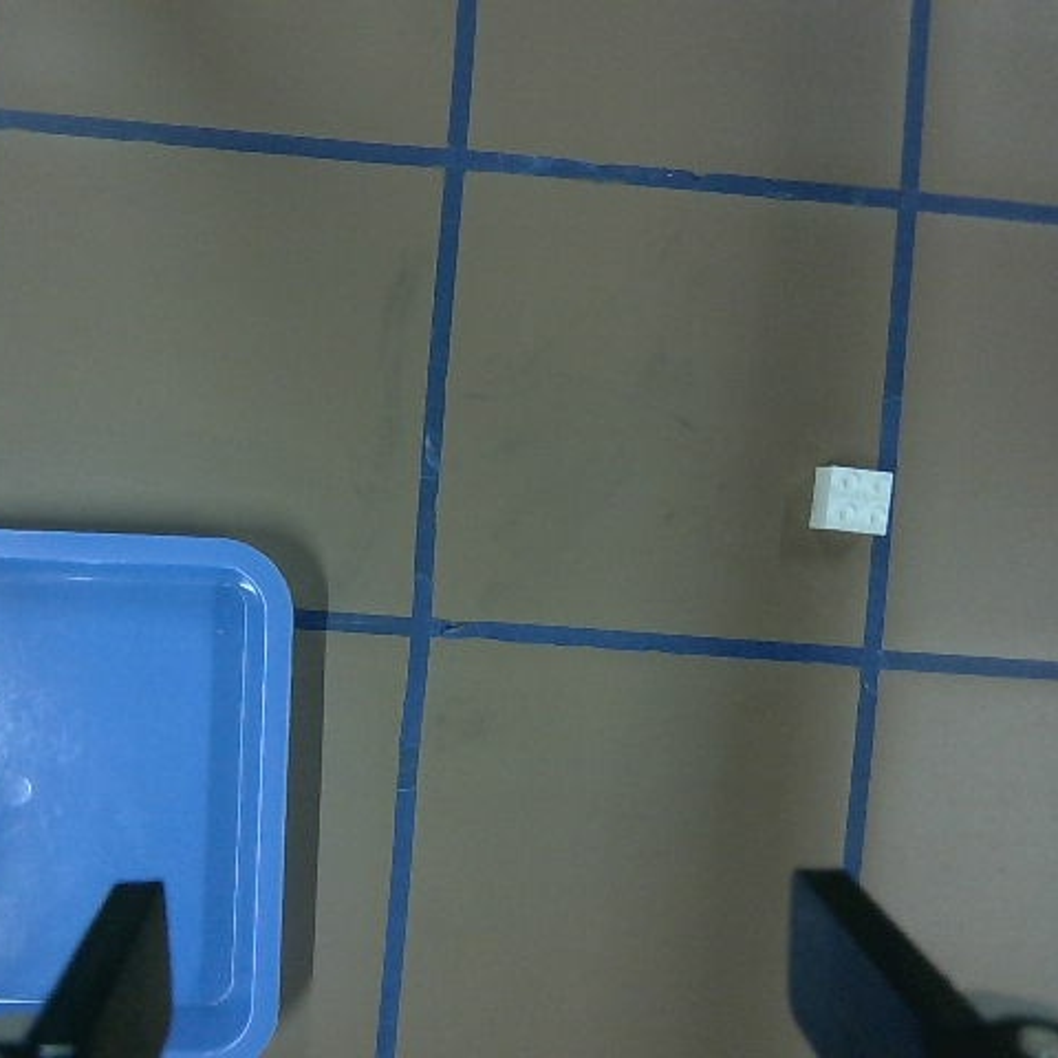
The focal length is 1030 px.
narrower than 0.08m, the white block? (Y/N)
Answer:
Y
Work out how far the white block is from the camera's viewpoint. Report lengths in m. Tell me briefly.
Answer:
0.523m from the camera.
